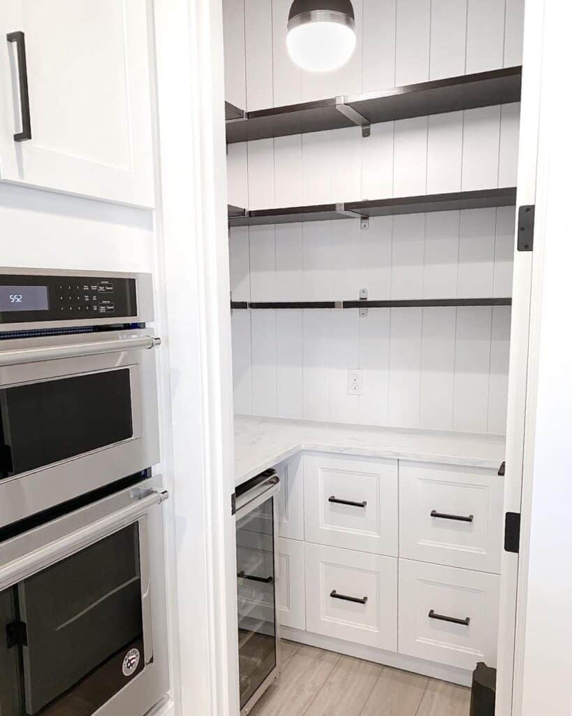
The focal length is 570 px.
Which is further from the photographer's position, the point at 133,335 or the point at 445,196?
the point at 445,196

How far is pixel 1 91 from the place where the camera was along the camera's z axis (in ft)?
3.00

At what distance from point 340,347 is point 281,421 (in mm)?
467

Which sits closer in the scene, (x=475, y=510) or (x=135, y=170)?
(x=135, y=170)

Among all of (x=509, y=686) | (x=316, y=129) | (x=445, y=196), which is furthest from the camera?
(x=316, y=129)

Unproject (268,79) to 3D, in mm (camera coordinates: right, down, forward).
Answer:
(-79, -1264, 2594)

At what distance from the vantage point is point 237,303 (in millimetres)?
2615

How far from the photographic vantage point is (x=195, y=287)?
1282 mm

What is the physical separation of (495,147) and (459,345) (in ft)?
2.60

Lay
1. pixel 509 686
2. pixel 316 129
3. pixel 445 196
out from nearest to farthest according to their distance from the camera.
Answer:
pixel 509 686 → pixel 445 196 → pixel 316 129

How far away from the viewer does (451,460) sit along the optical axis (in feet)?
6.94

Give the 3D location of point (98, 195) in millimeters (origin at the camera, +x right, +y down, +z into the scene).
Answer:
(-368, -318, 1118)

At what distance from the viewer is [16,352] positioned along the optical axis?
92cm

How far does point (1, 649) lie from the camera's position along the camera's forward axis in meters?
0.94

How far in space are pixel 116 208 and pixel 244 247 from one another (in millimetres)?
1604

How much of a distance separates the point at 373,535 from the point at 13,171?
73.8 inches

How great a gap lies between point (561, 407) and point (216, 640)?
38.1 inches

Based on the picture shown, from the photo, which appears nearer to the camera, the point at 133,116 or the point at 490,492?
the point at 133,116

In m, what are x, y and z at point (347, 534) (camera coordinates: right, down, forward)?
(0.25, 0.72, 2.34)

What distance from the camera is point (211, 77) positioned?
126 centimetres

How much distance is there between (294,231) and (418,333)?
746 millimetres

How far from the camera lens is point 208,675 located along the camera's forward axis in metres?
1.38

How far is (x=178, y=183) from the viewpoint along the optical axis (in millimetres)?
1268
